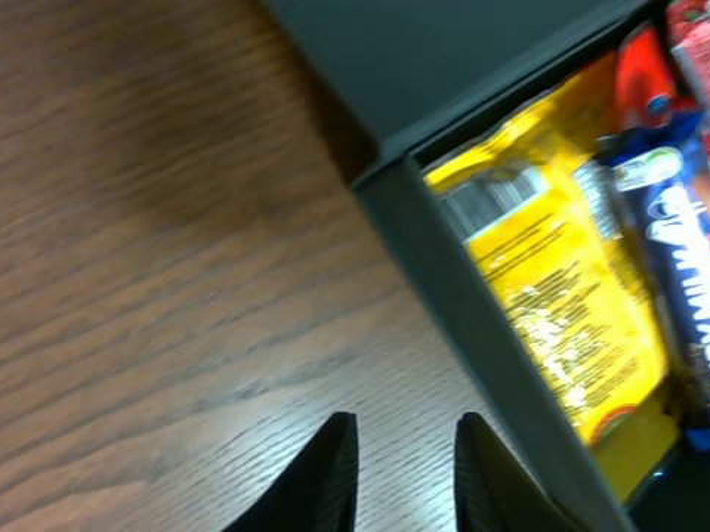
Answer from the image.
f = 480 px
Would a 13 centimeters forward shift leave the gripper's fingertips beyond the barcode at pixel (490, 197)?
1: No
2: Yes
2

Would moving right or moving left take the gripper toward the barcode?
1: right
2: left
1

For the gripper to back away from the barcode, is the correct image-space direction up or down?
1: up
2: down
2

